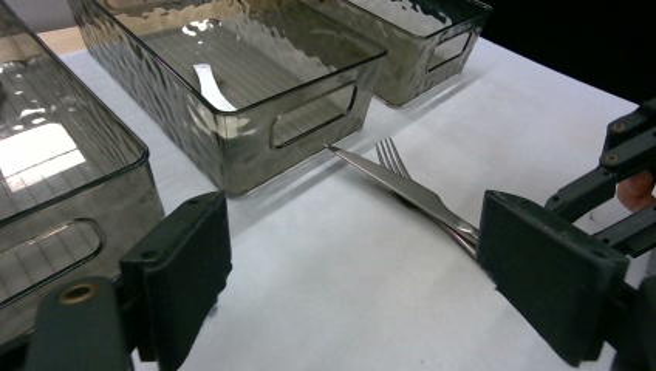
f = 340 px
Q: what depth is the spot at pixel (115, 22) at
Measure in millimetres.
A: 235 mm
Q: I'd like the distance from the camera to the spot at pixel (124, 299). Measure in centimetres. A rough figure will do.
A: 6 cm
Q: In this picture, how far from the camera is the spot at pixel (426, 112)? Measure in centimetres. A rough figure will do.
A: 35 cm
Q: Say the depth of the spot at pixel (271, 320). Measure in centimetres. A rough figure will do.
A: 19 cm
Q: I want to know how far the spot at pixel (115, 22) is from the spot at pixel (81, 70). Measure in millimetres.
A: 116 mm
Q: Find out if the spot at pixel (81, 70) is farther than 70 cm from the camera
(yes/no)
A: No
